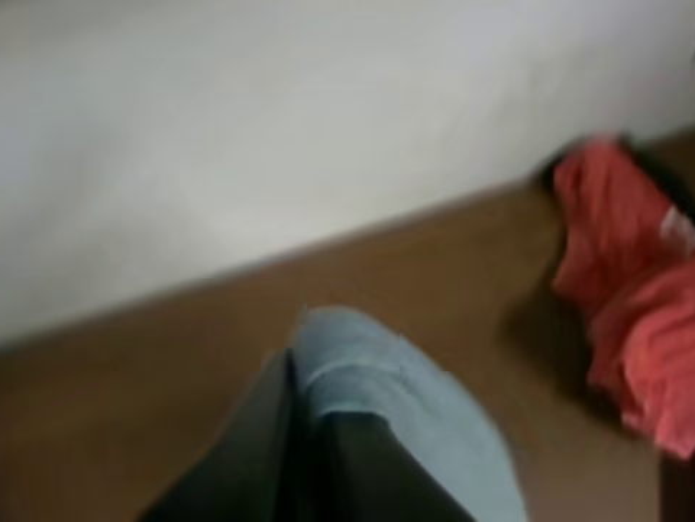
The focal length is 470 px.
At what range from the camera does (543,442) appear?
487mm

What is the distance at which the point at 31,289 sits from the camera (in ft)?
1.73

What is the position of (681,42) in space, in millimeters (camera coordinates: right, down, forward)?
(340, -224, 511)

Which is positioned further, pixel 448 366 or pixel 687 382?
pixel 448 366

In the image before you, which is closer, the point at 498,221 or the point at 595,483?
the point at 595,483

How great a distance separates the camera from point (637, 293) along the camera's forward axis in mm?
462

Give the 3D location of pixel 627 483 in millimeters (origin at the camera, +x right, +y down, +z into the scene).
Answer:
(261, 208, 464)

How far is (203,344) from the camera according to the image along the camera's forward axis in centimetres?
57.5

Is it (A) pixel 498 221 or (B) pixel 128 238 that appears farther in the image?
(A) pixel 498 221

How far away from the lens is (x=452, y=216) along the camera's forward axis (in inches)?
24.82

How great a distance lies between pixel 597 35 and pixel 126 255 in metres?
0.54

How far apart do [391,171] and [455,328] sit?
0.19 metres

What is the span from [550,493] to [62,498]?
1.688ft

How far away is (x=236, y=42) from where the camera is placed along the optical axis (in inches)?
13.99

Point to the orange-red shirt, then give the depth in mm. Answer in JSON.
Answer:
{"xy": [669, 319], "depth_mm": 433}

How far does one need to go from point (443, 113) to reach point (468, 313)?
227mm

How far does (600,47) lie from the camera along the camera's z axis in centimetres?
48.0

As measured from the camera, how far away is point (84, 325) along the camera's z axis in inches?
23.77
